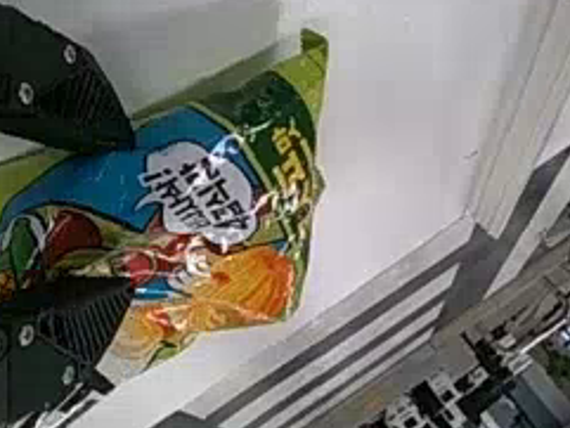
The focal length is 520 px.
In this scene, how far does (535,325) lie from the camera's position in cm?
866.1

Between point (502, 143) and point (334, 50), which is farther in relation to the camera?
point (502, 143)

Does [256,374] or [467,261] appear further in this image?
[467,261]

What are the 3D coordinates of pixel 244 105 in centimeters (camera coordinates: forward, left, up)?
(20.6, 1.6, 4.4)

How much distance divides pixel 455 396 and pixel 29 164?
30.522 feet

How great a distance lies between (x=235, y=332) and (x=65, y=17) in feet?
1.082

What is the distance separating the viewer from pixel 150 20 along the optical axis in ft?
0.618

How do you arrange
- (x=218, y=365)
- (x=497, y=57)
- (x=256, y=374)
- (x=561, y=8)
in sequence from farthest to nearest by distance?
(x=256, y=374) > (x=218, y=365) > (x=497, y=57) > (x=561, y=8)

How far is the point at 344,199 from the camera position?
38.0cm

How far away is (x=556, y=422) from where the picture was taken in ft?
39.199

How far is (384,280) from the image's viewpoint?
3.323 meters

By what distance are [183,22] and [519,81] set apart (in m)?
0.279

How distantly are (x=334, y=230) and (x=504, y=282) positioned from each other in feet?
20.698

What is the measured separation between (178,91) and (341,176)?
15.8 centimetres

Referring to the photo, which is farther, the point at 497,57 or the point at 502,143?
the point at 502,143

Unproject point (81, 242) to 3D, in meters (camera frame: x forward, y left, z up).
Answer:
(0.202, 0.079, -0.011)

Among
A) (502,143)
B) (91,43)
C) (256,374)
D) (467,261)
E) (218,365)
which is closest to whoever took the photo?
(91,43)

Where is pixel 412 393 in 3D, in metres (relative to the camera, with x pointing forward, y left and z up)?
(8.733, -2.187, -3.077)

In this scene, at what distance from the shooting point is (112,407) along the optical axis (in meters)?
0.427

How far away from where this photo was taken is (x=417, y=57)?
0.974 ft

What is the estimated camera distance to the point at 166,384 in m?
0.454

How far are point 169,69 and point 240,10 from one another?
37 mm

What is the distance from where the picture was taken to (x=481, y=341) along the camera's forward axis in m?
6.566
